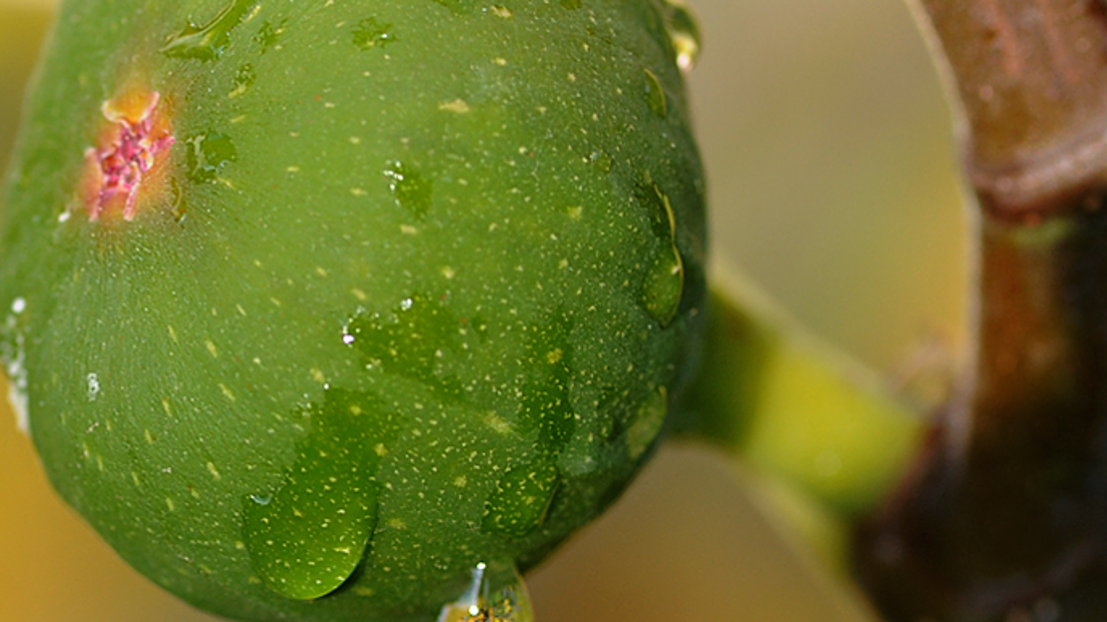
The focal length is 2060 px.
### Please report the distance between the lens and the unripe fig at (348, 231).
Approximately 9.3 centimetres.

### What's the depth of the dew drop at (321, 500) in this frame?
Approximately 9.5 centimetres.

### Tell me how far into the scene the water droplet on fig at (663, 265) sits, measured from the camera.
Approximately 9.9 centimetres.

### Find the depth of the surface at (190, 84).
Approximately 9.7 centimetres.

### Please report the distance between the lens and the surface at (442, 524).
Approximately 9.6 centimetres.

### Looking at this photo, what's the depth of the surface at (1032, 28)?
Approximately 10.2 centimetres.

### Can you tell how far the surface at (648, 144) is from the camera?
Approximately 9.9 centimetres.

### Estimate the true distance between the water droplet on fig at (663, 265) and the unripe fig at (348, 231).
Approximately 1.6 centimetres.

